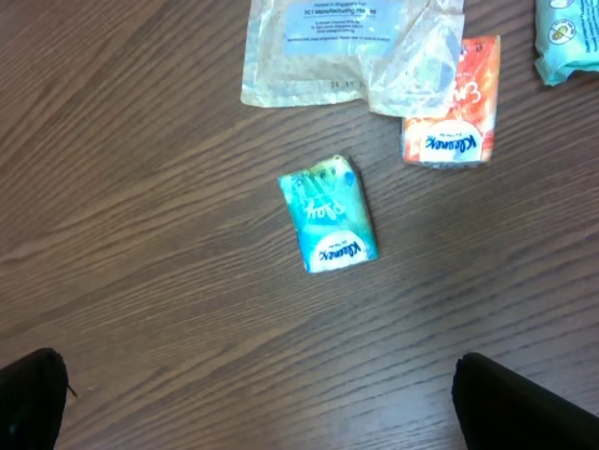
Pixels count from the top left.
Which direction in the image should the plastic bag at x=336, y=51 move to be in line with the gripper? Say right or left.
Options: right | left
left
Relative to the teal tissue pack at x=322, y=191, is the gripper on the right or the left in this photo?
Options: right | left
left
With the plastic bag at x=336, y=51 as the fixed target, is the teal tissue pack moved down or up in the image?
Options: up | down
up
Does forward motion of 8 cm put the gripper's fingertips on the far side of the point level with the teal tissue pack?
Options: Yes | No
No
